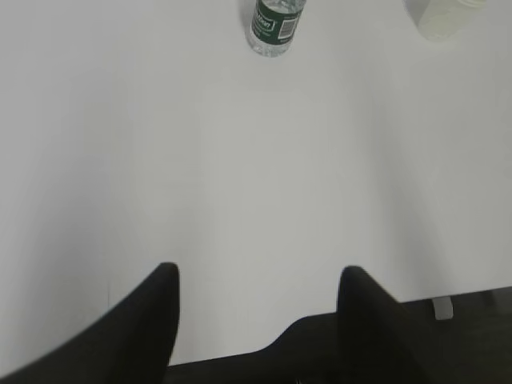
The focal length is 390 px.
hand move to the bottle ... 17 mm right, 73 mm up and 398 mm forward
